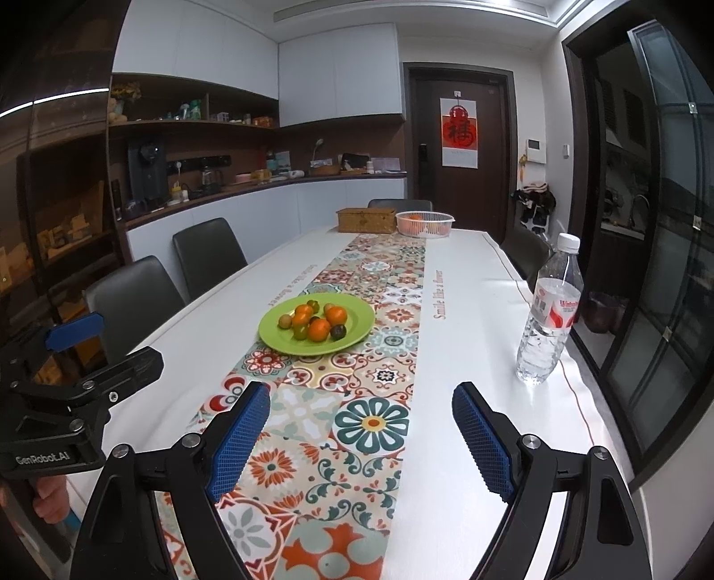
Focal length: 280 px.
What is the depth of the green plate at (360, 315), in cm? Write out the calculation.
Actual size ≈ 21.7 cm
Edges: (258, 331), (374, 317)
Size in pixels = √((374 - 258)² + (331 - 317)²) = 117 px
Depth = focal length · actual size / size in pixels = 280 · 21.7 / 117 = 51.9 cm
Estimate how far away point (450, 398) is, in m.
0.348
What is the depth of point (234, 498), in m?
0.219
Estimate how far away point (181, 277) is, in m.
1.074
